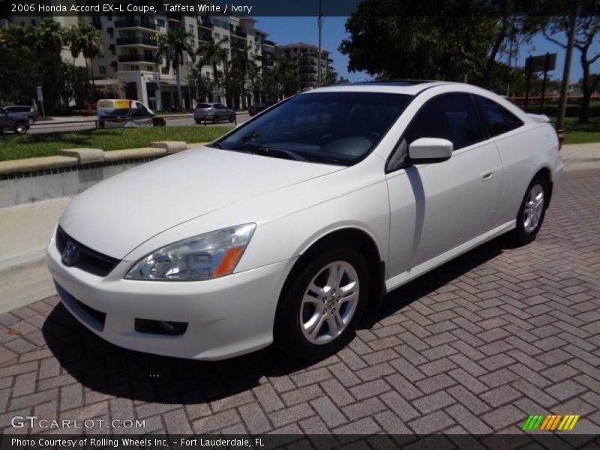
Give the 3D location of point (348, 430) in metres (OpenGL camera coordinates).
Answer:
(0.24, -1.02, -2.30)

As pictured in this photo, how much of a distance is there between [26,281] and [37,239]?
833 millimetres

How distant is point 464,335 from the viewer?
3.18 meters

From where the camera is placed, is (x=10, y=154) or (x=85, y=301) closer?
(x=85, y=301)

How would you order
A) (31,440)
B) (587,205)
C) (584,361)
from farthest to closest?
(587,205), (584,361), (31,440)

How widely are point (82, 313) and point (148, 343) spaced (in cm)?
55

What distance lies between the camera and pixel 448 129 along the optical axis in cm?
365

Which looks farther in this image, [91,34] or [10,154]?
[91,34]

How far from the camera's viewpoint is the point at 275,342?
8.65 ft

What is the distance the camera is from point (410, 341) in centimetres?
311

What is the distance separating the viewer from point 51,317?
3455 millimetres

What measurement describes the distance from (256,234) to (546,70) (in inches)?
526

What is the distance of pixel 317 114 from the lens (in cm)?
369

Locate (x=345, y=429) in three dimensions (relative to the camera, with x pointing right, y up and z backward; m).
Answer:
(0.23, -1.02, -2.31)

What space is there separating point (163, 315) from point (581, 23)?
86.4ft

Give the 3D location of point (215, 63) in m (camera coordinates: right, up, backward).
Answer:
(-12.80, 24.51, -70.19)

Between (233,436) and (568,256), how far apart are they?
3988 millimetres

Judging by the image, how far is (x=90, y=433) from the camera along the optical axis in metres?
2.29

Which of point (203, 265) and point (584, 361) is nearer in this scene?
point (203, 265)

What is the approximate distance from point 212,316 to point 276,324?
16.3 inches

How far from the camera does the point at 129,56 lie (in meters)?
70.8

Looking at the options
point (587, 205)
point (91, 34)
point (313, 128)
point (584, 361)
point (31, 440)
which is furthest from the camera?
point (91, 34)

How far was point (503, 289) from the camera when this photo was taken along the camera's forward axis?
3916 mm
